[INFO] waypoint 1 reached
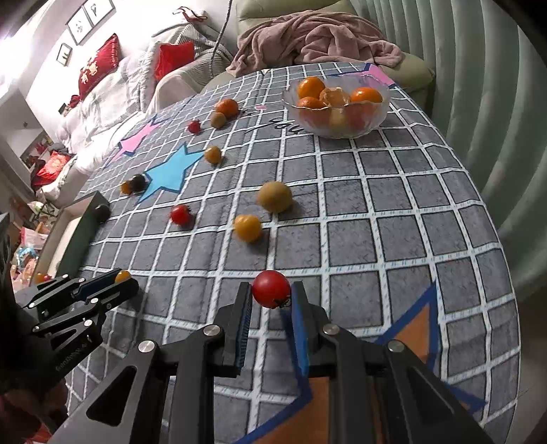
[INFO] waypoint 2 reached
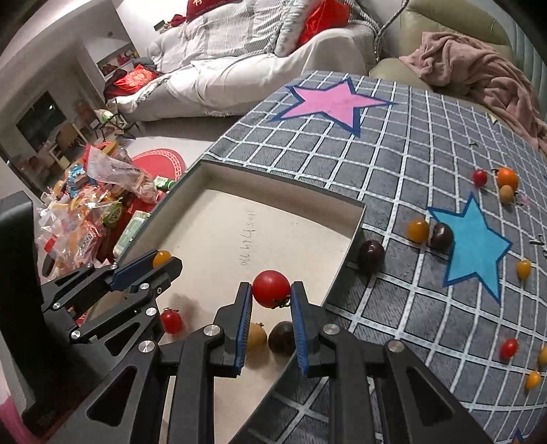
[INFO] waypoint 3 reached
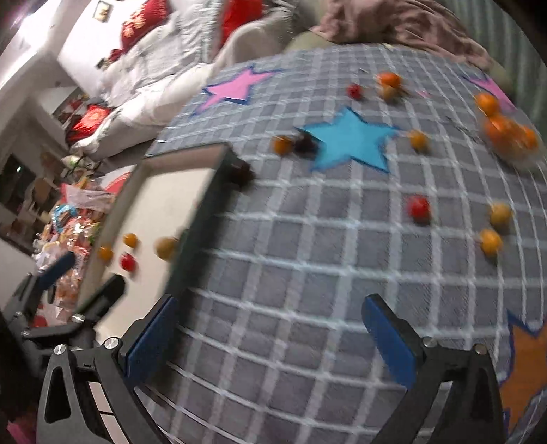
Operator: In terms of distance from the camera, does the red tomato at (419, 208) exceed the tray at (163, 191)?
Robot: no
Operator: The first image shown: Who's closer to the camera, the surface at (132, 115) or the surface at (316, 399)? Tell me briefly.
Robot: The surface at (316, 399) is closer.
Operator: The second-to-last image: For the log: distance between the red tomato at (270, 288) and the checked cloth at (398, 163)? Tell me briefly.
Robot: Looks like 9 inches.
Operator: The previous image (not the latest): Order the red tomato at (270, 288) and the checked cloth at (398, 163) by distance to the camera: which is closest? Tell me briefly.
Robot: The red tomato is the nearer one.
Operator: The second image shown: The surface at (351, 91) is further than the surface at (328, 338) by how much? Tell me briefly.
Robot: Roughly 12 inches farther from the camera.
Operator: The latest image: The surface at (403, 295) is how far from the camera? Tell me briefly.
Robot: It's roughly 5 inches from the lens.
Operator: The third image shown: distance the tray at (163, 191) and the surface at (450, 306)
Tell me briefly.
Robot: That's roughly 15 inches.
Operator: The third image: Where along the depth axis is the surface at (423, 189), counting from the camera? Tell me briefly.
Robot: I'd estimate 7 inches.
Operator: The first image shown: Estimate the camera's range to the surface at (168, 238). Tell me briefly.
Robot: 8 inches, roughly.
